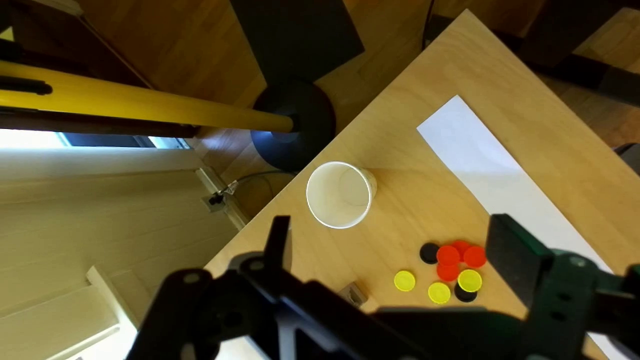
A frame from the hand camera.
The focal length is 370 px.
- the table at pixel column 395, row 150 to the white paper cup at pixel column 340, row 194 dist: 0.11 metres
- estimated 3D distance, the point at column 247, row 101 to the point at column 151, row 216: 0.64 metres
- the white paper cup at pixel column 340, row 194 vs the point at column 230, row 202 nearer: the white paper cup at pixel column 340, row 194
